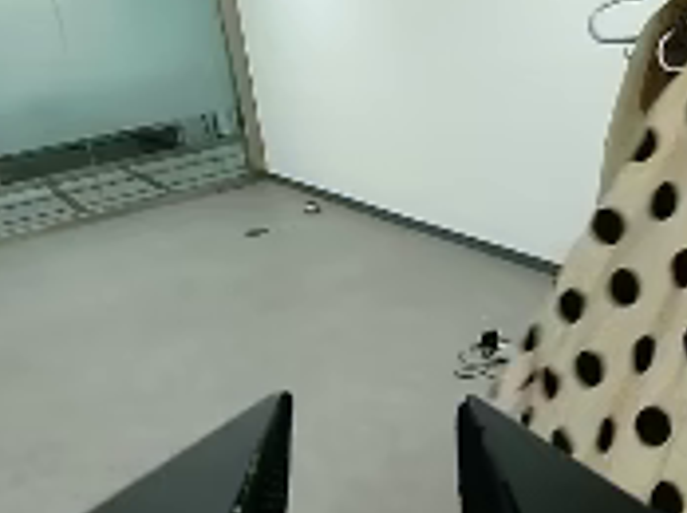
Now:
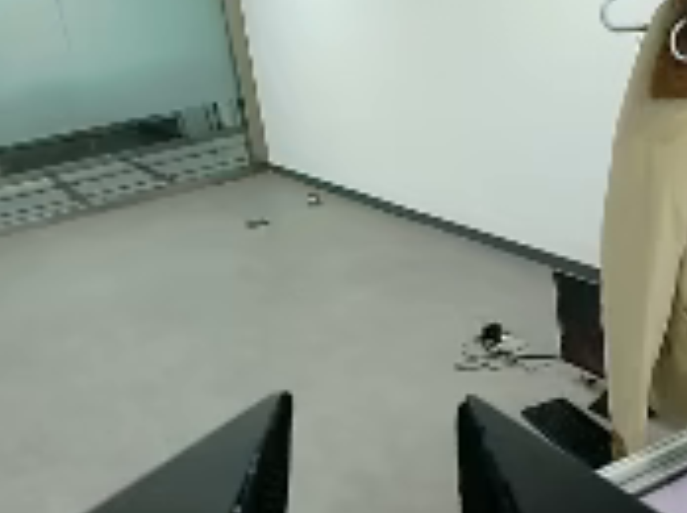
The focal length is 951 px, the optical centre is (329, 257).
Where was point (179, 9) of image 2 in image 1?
[178, 19]
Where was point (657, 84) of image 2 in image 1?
[645, 95]
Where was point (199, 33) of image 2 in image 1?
[198, 42]
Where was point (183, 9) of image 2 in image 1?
[182, 19]
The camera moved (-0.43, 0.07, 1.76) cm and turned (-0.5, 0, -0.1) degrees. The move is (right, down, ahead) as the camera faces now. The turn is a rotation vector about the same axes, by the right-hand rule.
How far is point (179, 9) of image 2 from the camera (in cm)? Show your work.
Match in image 1: (178, 19)
Lens distortion: small
With the camera's turn undone = (178, 19) rotated by (0.5, 0, 0.1) degrees = (178, 10)
Parallax in x = 178 - 179 = -1 px, too small to triangulate
Depth ≈ 404.9 cm
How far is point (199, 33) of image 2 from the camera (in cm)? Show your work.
Match in image 1: (198, 42)
Lens distortion: small
With the camera's turn undone = (198, 42) rotated by (0.5, 0, 0.1) degrees = (198, 33)
Parallax in x = 198 - 199 = -1 px, too small to triangulate
Depth ≈ 411.0 cm
